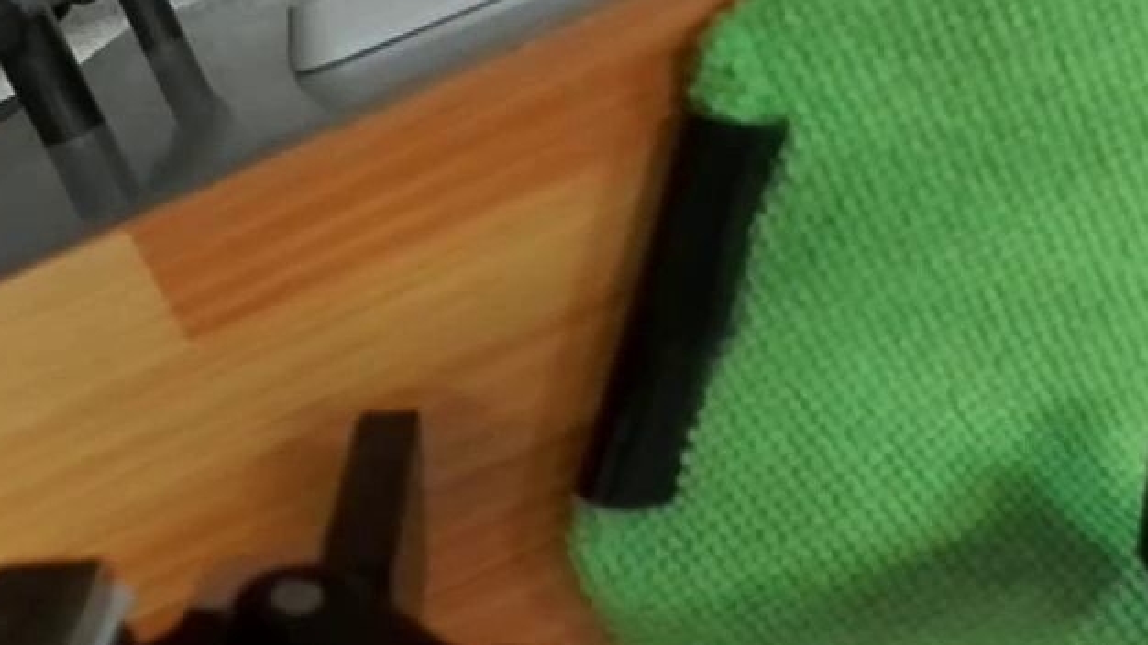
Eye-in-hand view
Question: Is the black handle closer to the left or right edge of the photo?
Answer: left

Question: Which side of the photo is the black handle on, left or right?
Answer: left

Question: In the picture, is moving to the cloth at 1044,198 from the centre a move towards or away from the left edge?
Answer: away from

Question: Suppose someone stood far beyond both objects, looking straight back toward the camera. Which would be nearer to them, the black strip or the black handle?
Answer: the black handle

Question: If objects were handed over in order from the top of the image to the bottom, which of the black strip or the black handle would be handed over last?
Answer: the black strip

